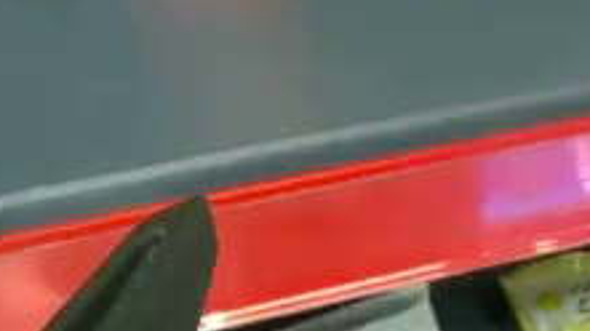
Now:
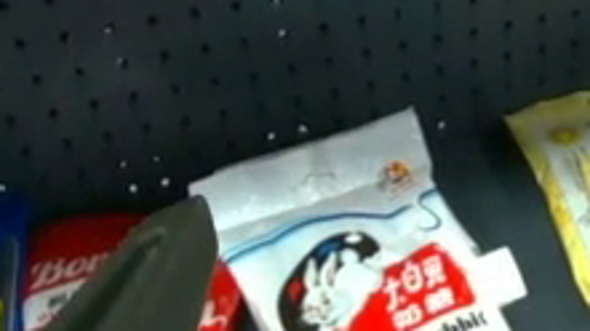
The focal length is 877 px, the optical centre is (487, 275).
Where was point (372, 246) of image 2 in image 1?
out of view
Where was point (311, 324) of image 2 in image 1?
out of view
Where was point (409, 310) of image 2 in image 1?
out of view
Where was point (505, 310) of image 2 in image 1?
out of view
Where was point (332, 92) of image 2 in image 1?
hidden
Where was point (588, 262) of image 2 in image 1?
out of view
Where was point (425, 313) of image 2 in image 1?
out of view
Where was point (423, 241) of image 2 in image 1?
out of view
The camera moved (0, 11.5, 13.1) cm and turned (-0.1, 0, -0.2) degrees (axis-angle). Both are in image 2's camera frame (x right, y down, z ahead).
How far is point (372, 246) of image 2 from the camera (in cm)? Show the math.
Match in image 1: out of view, so can't triangulate
Estimated depth ≈ 48.7 cm
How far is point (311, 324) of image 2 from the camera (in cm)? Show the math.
Match in image 1: out of view, so can't triangulate
Estimated depth ≈ 45.5 cm
